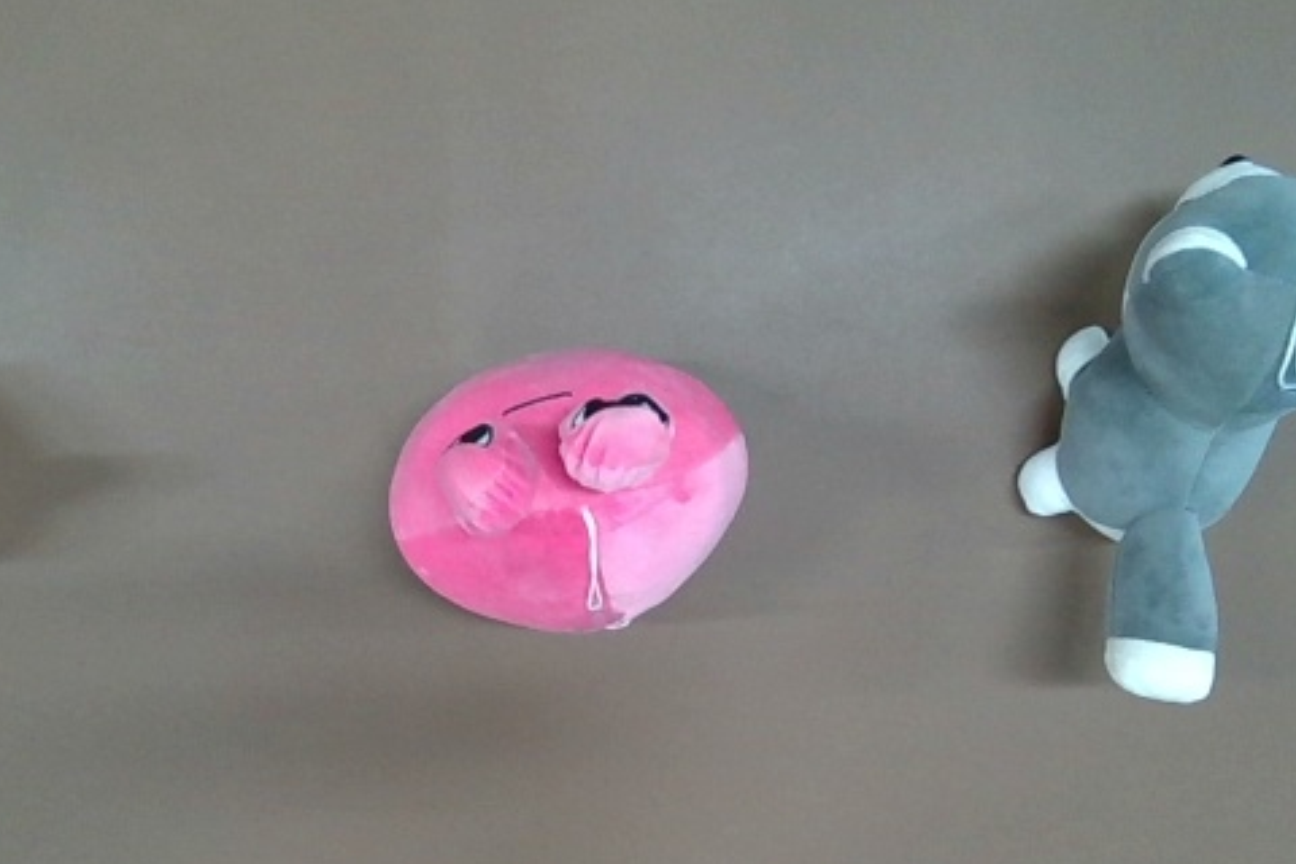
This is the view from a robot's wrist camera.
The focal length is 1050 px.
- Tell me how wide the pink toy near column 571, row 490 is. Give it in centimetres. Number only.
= 18.4
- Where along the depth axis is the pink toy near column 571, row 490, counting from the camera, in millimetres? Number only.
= 483
